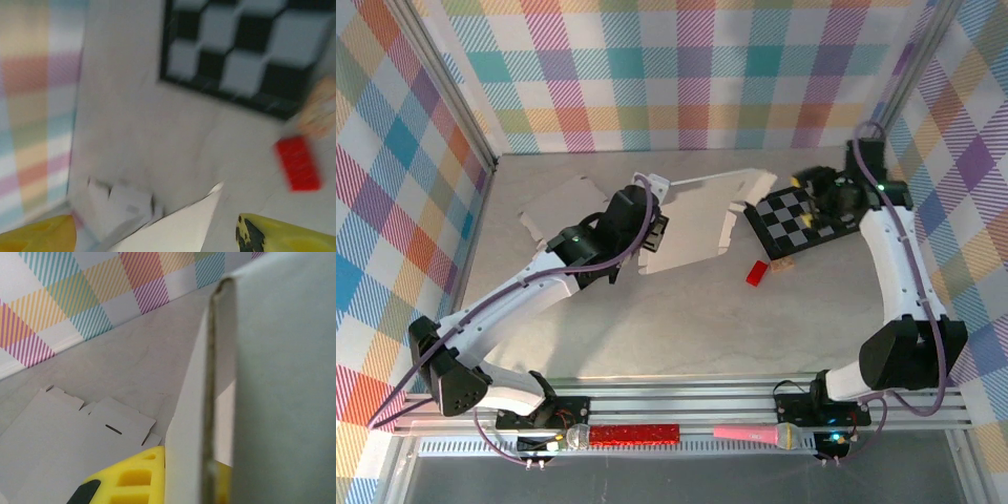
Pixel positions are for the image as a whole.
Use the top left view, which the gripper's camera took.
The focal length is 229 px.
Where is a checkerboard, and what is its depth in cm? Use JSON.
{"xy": [246, 47], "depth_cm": 23.6}
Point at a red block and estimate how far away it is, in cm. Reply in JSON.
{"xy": [298, 163], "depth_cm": 26.1}
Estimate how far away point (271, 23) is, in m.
0.215
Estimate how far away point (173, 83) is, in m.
0.316
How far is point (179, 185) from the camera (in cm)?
44.1
